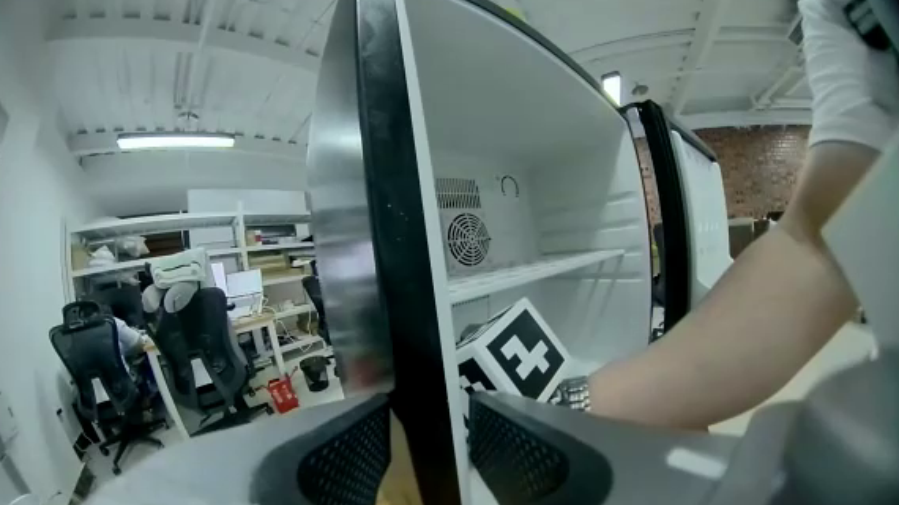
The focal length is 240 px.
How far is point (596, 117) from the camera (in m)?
0.247
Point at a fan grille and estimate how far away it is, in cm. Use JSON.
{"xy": [469, 240], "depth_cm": 35.5}
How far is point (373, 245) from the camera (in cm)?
9.7
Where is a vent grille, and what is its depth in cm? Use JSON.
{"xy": [455, 191], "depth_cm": 35.7}
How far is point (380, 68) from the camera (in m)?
0.082
